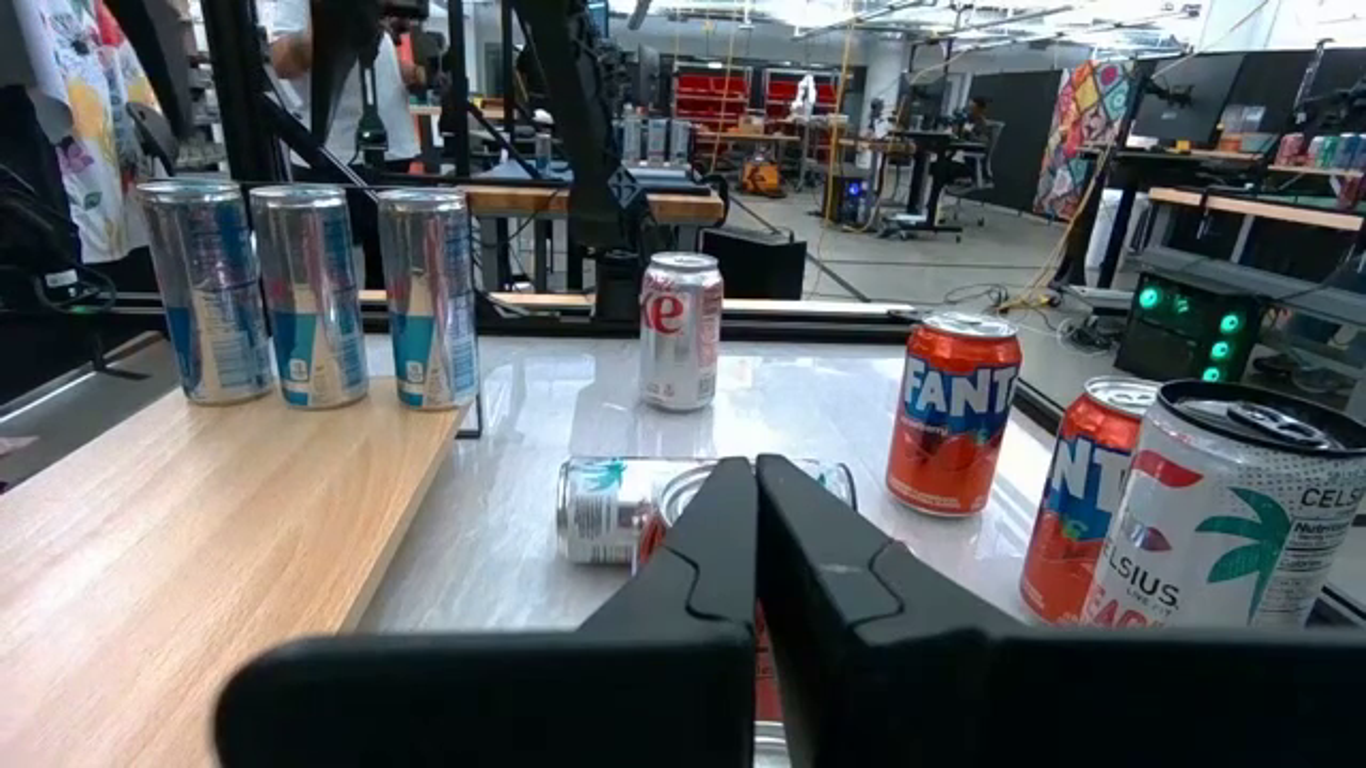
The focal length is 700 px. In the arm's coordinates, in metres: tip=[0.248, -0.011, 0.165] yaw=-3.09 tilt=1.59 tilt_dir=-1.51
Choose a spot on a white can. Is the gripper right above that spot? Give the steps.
White can: pixel (1245, 489)
Spot straight below the gripper: below the picture
Gap right in the picture ≈ 0.152 m
Gap up in the picture ≈ 0.081 m
Picture right, in the arm's axes = (cos(yaw), sin(yaw)) = (cos(-3.09), sin(-3.09)) = (-0.999, -0.052)
Picture up, in the arm's axes = (-sin(yaw), cos(yaw)) = (0.052, -0.999)
Move = gap right × picture right + gap up × picture up = 0.152 × (-0.999, -0.052) + 0.081 × (0.052, -0.999) = (-0.148, -0.089) m
Goal = tip + move = (0.248, -0.011) + (-0.148, -0.089) = (0.100, -0.100) m
Length of the move = √((-0.148)² + (-0.089)²) = 0.173 m
Lined up (within 0.02 m)? 0.173 ≥ 0.02, so no
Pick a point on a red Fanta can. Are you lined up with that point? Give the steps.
Red Fanta can: pixel (961, 376)
Spot straight below the gripper: below the picture
Gap right in the picture ≈ 0.156 m
Gap up in the picture ≈ 0.291 m
Picture right, in the arm's axes = (cos(yaw), sin(yaw)) = (cos(-3.09), sin(-3.09)) = (-0.999, -0.052)
Picture up, in the arm's axes = (-sin(yaw), cos(yaw)) = (0.052, -0.999)
Move = gap right × picture right + gap up × picture up = 0.156 × (-0.999, -0.052) + 0.291 × (0.052, -0.999) = (-0.141, -0.299) m
Goal = tip + move = (0.248, -0.011) + (-0.141, -0.299) = (0.107, -0.310) m
Length of the move = √((-0.141)² + (-0.299)²) = 0.331 m
Lined up (within 0.02 m)? 0.331 ≥ 0.02, so no
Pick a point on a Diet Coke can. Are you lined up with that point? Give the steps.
Diet Coke can: pixel (679, 286)
Spot straight below the gripper: below the picture
Gap right in the picture ≈ -0.012 m
Gap up in the picture ≈ 0.435 m
Picture right, in the arm's axes = (cos(yaw), sin(yaw)) = (cos(-3.09), sin(-3.09)) = (-0.999, -0.052)
Picture up, in the arm's axes = (-sin(yaw), cos(yaw)) = (0.052, -0.999)
Move = gap right × picture right + gap up × picture up = -0.012 × (-0.999, -0.052) + 0.435 × (0.052, -0.999) = (0.035, -0.434) m
Goal = tip + move = (0.248, -0.011) + (0.035, -0.434) = (0.283, -0.445) m
Length of the move = √(0.035² + (-0.434)²) = 0.435 m
Lined up (within 0.02 m)? 0.435 ≥ 0.02, so no
